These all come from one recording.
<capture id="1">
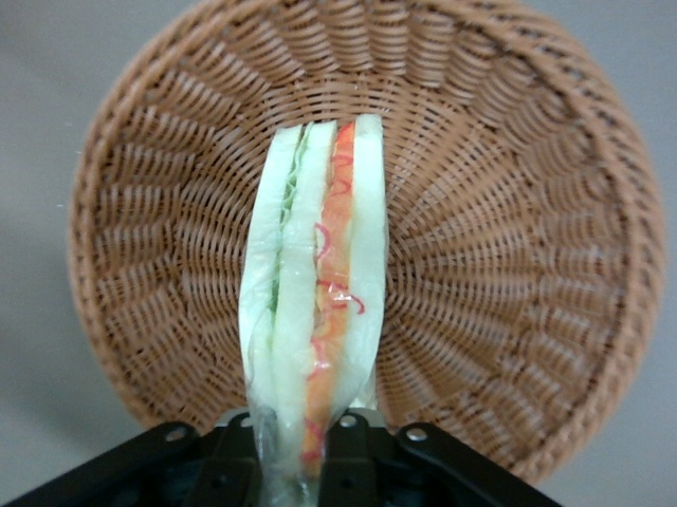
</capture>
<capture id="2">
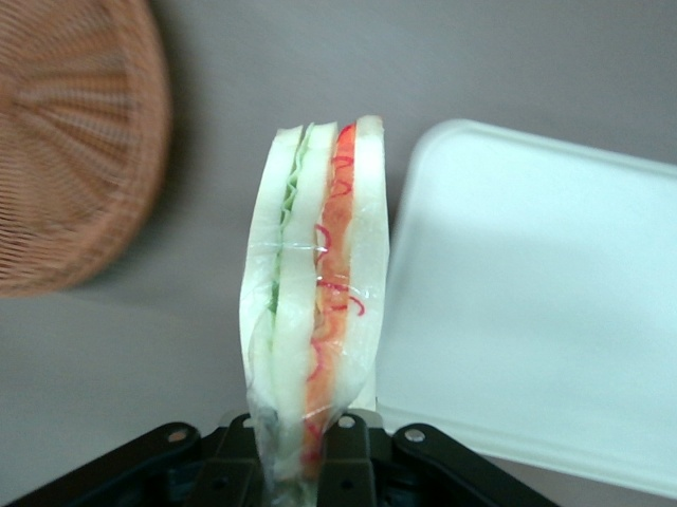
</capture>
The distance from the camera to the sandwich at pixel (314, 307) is 12.7 centimeters.
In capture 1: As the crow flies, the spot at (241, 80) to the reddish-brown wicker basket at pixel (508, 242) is 16.8 centimeters.
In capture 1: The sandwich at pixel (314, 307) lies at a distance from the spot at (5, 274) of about 27.1 centimeters.
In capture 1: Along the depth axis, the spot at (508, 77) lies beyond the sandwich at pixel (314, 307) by 5.0 centimeters.
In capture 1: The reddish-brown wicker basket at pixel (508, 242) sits 22.8 centimeters from the camera.
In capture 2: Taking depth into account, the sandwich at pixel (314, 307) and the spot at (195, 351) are 27.8 centimeters apart.
